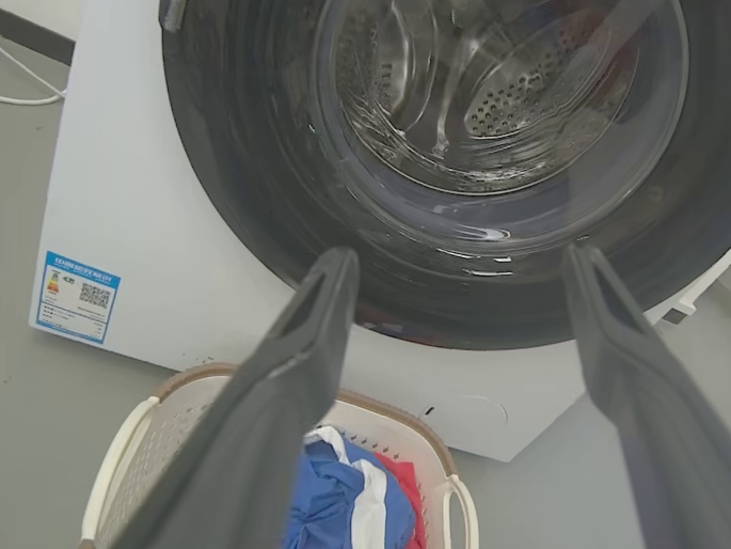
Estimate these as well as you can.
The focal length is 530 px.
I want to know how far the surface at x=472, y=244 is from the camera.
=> 50.0 cm
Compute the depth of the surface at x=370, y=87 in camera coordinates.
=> 45.0 cm
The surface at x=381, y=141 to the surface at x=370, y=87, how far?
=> 5.2 cm
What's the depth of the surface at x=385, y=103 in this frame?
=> 46.3 cm
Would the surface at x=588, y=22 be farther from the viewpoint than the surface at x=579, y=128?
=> No
